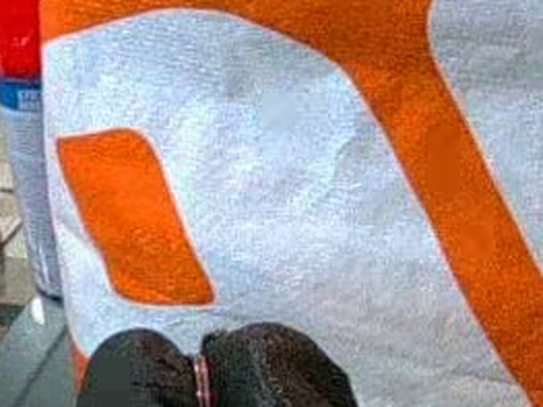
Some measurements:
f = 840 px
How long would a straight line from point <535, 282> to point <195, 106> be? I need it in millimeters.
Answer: 99
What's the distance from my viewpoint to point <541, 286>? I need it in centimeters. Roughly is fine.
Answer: 21
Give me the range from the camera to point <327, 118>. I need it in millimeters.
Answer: 217
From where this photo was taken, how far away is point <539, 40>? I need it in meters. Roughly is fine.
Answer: 0.19
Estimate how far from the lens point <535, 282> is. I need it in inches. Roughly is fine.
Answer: 8
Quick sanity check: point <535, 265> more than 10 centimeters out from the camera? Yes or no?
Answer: yes
